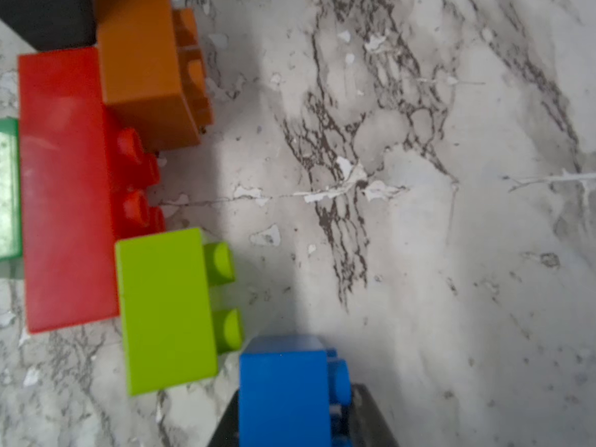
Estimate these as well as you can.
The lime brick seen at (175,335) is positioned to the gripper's left.
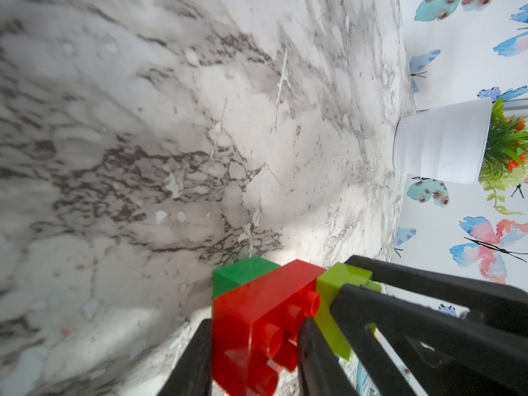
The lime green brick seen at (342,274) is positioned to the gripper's right.
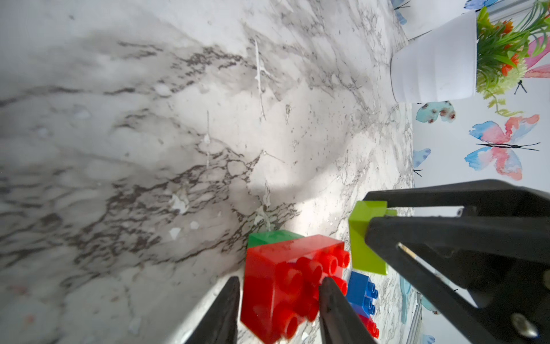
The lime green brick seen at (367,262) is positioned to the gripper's right.
